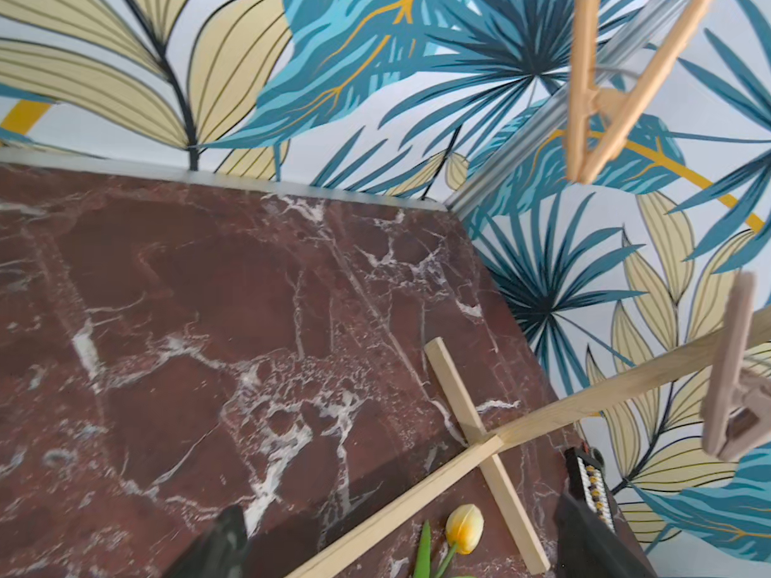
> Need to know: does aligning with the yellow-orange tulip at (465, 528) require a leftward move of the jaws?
No.
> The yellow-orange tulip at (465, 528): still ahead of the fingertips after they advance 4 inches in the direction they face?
Yes.
